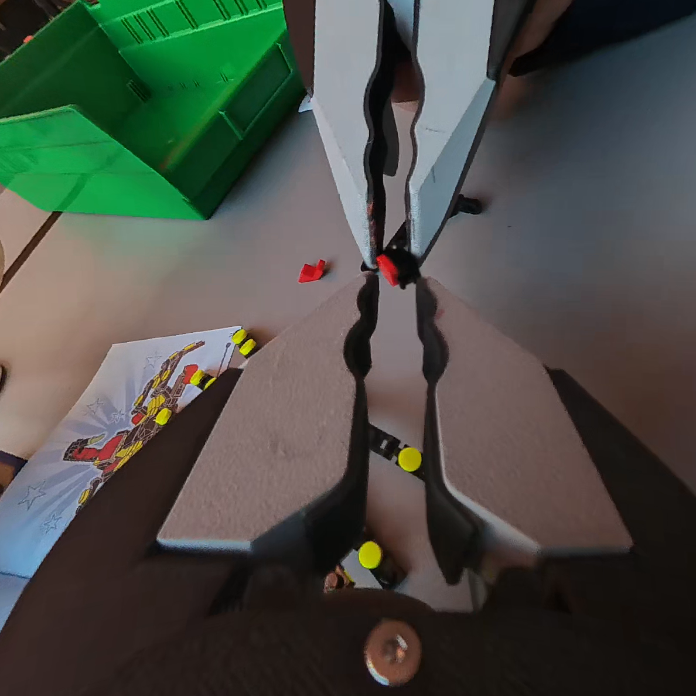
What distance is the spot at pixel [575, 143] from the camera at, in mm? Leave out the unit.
225
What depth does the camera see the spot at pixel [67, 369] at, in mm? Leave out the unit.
327
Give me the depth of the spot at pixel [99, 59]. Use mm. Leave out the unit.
516
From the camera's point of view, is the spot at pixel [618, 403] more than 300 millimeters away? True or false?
False.
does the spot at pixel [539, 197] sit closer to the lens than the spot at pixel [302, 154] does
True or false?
True.
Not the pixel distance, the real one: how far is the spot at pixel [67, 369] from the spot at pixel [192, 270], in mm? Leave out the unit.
100
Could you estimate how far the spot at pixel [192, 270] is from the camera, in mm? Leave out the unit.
325
